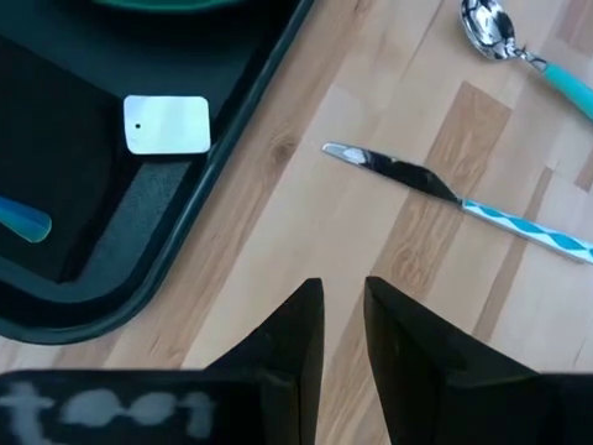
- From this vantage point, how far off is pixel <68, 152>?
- Approximately 25.8cm
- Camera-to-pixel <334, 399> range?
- Approximately 27.5cm
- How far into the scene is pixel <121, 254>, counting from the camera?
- Approximately 25.9cm
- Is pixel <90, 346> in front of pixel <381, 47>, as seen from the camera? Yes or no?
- Yes
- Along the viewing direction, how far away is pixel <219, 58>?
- Approximately 27.7cm
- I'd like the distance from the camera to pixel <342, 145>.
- Approximately 28.6cm
